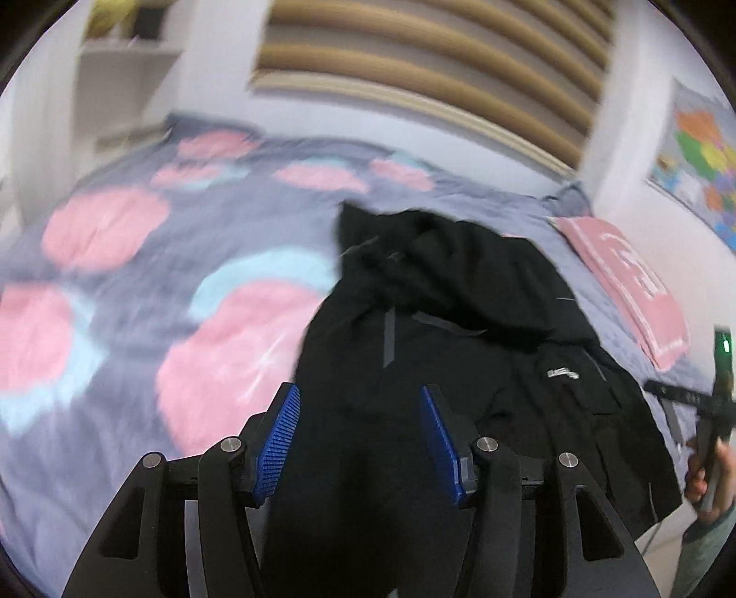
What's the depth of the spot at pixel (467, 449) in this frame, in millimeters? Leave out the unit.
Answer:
70
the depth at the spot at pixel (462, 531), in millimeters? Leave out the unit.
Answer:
149
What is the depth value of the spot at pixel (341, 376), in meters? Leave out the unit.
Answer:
0.23
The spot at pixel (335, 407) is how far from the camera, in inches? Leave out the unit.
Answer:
8
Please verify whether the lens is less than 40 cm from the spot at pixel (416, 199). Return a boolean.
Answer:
false
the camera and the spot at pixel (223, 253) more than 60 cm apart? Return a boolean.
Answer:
false
